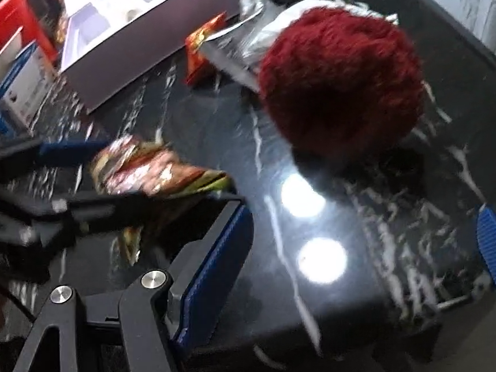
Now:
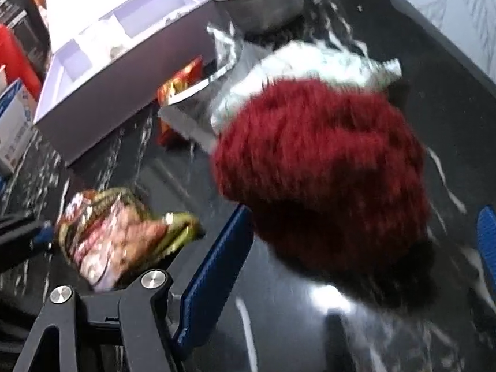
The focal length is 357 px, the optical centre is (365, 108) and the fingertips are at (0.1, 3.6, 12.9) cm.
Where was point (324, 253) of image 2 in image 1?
[340, 142]
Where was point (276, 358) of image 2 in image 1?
[299, 240]
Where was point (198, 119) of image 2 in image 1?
[229, 55]
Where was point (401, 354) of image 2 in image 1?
[404, 226]
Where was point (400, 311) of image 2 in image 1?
[402, 192]
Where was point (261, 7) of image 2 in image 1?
out of view
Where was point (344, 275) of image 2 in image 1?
[355, 167]
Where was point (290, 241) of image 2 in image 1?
[312, 137]
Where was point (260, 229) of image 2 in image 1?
[289, 128]
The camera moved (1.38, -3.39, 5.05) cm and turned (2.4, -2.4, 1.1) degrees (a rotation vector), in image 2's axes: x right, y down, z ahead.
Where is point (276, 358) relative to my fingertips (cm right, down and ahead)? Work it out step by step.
Match in image 1: (299, 240)
Lens distortion: too large to triangulate
Estimated depth ~ 12.7 cm
Right of the camera ~ -4.0 cm
Down from the camera ~ 11.2 cm
From the fingertips = (right, down, depth) - fingertips = (-4.0, 11.2, 12.7) - (0.1, 3.6, 12.9) = (-4.1, 7.6, -0.2) cm
Would the fingertips close on that exact spot? no
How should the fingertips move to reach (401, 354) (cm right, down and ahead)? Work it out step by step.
Match in image 1: (404, 226)
Lens distortion: too large to triangulate
Estimated depth ~ 12.1 cm
Right of the camera ~ 1.5 cm
Down from the camera ~ 10.1 cm
From the fingertips = (right, down, depth) - fingertips = (1.5, 10.1, 12.1) - (0.1, 3.6, 12.9) = (1.4, 6.5, -0.8) cm
Would the fingertips close on that exact spot? no
